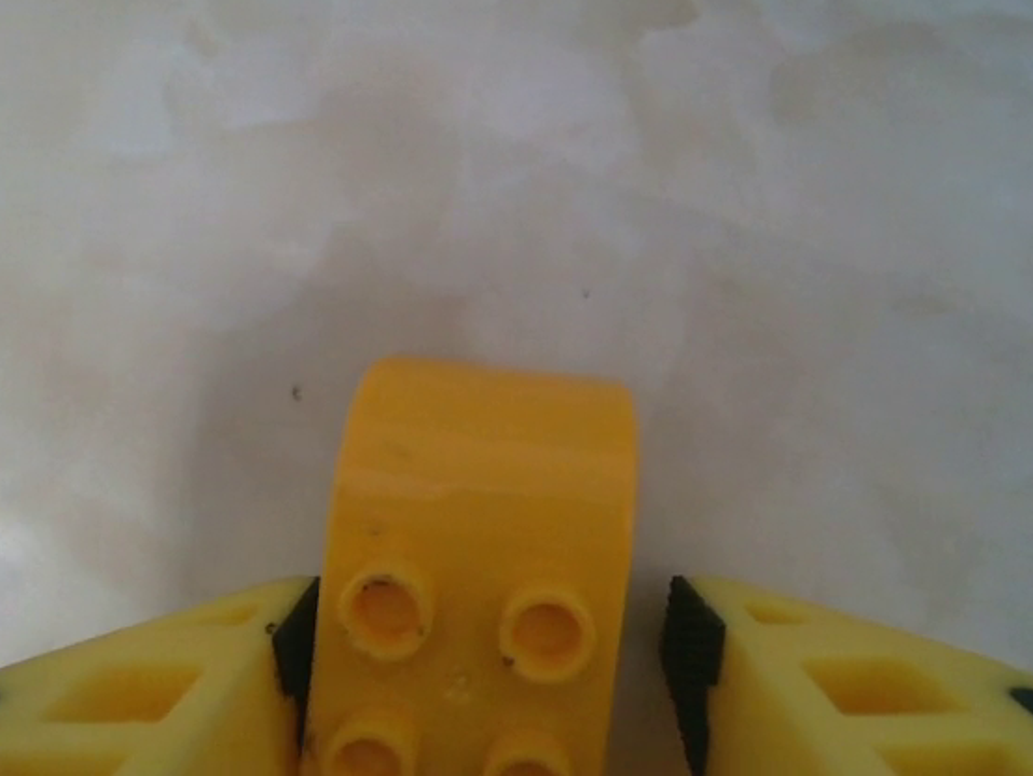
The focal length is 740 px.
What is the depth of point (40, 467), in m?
0.097
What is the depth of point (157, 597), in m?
0.097
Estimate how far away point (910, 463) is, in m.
0.091
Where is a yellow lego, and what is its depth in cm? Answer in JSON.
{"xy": [483, 523], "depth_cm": 7.5}
